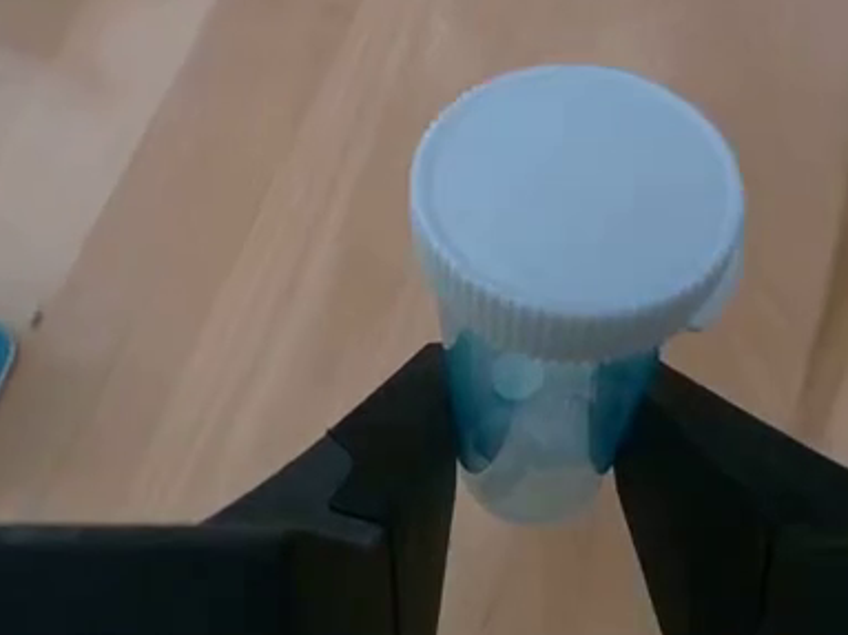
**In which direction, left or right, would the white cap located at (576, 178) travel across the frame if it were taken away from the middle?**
Right

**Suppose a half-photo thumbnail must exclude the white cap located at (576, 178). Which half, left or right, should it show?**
Left

